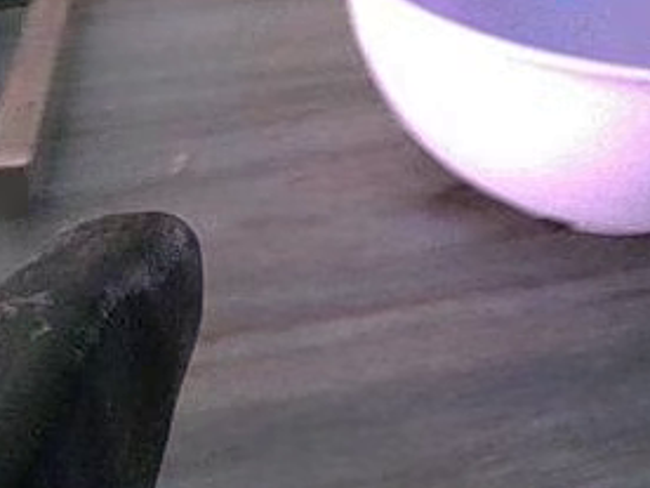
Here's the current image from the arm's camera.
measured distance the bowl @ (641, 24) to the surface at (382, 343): 5.2 inches
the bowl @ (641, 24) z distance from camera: 10.3 inches
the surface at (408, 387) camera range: 7.3 inches
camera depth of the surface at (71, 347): 2.8 inches
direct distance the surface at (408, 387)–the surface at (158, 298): 4.0 inches
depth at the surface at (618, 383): 7.3 inches
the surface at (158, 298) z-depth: 3.6 inches
